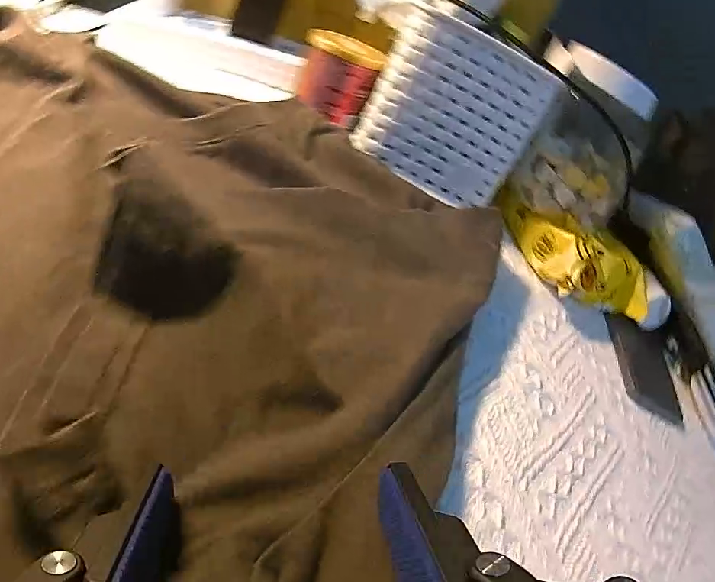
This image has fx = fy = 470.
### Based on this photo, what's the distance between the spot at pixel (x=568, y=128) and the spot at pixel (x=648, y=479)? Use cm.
The straight-line distance between the spot at pixel (x=568, y=128) and the spot at pixel (x=648, y=479) is 20.9 cm.

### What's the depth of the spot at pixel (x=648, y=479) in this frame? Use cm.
The depth of the spot at pixel (x=648, y=479) is 21.4 cm.

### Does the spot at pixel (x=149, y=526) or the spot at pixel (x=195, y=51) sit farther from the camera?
Of the two, the spot at pixel (x=149, y=526) and the spot at pixel (x=195, y=51), the farther is the spot at pixel (x=195, y=51).

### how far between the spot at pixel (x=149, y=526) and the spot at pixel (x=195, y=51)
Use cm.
Between the spot at pixel (x=149, y=526) and the spot at pixel (x=195, y=51), the distance is 34.2 cm.

